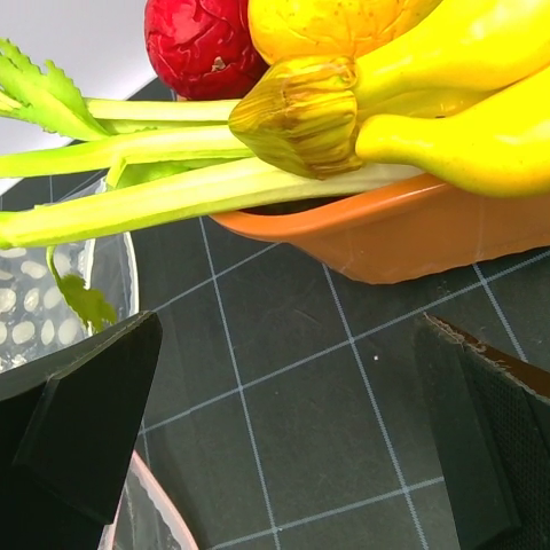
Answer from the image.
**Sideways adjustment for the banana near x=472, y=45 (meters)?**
right 0.051 meters

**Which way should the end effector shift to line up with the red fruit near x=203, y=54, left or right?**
left

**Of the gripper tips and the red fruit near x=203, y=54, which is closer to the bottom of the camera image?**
the gripper tips

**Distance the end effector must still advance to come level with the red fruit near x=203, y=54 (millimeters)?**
127 millimeters

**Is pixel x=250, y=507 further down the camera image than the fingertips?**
yes

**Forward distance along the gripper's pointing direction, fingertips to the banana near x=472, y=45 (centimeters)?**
4.2 centimeters

